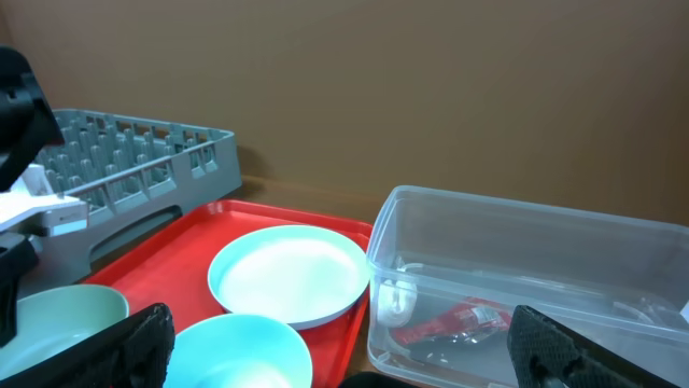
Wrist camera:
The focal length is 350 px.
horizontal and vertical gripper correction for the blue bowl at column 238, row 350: 8.8 centimeters left / 17.2 centimeters down
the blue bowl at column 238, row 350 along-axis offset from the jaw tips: 14.0 centimeters
